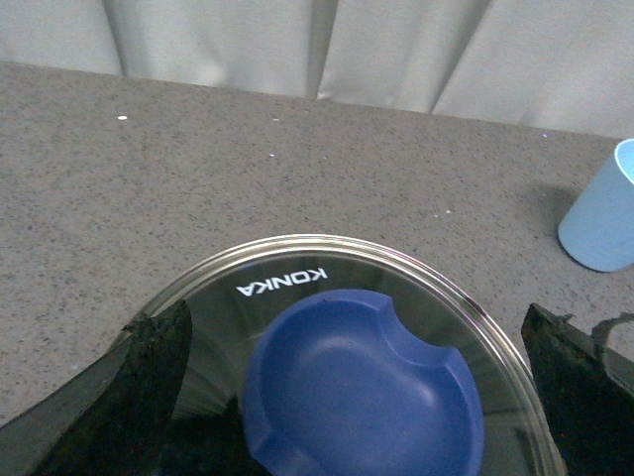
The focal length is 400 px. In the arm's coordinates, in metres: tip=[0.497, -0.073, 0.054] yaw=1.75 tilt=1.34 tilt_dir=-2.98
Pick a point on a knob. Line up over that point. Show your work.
Knob: at (362, 392)
Spot straight below the gripper: (354, 324)
Offset right in the picture ~ 0.002 m
Offset up in the picture ~ -0.015 m
Picture right, in the arm's axes = (cos(yaw), sin(yaw)) = (cos(1.75), sin(1.75)) = (-0.178, 0.984)
Picture up, in the arm's axes = (-sin(yaw), cos(yaw)) = (-0.984, -0.178)
Move = offset right * picture right + offset up * picture up = 0.002 * (-0.178, 0.984) + (-0.015) * (-0.984, -0.178) = (0.014, 0.005) m
Goal = tip + move = (0.497, -0.073) + (0.014, 0.005) = (0.511, -0.068) m
Length of the move = sqrt(0.014**2 + 0.005**2) = 0.015 m
Lined up before moving (within 0.02 m)? 0.015 < 0.02, so yes
